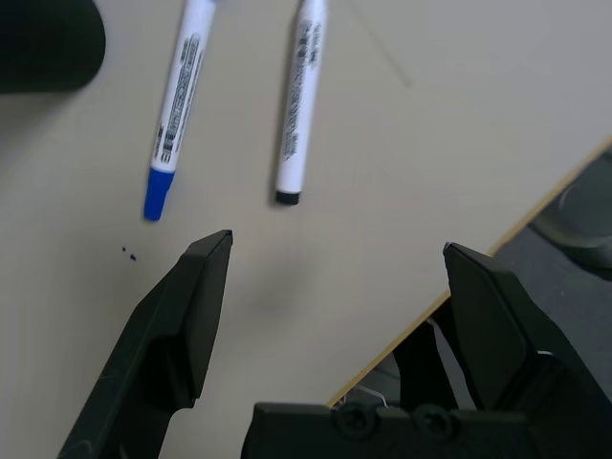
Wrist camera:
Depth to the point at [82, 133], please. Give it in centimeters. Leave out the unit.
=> 21.9
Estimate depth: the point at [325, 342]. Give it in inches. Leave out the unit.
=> 10.1
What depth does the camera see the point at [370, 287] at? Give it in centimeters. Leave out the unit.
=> 24.0
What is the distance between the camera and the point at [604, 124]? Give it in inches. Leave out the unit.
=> 7.8
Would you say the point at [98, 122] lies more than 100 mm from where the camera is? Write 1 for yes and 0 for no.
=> 1
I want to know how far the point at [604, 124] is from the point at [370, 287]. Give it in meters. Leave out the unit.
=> 0.157
